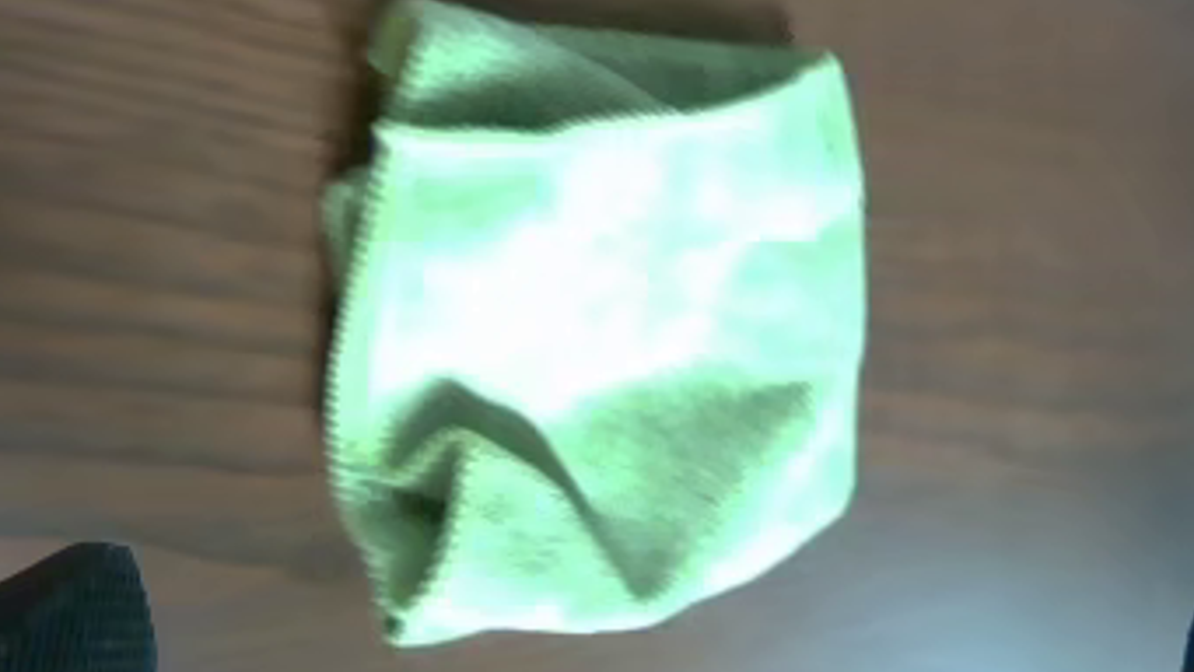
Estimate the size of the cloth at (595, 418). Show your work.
Physical size ≈ 13.5 cm
Edge pixels: (595, 33), (595, 631)
Size in pixels = 631 - 33 = 598 px
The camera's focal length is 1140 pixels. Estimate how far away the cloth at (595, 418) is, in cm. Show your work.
Depth = focal length · physical size / size in pixels = 1140 · 13.5 / 598 = 25.7 cm
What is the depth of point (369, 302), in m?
0.223
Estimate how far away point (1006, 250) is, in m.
0.417
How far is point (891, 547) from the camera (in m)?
0.375
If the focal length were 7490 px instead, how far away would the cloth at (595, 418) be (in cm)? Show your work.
Depth = focal length · physical size / size in pixels = 7490 · 13.5 / 598 = 169.1 cm
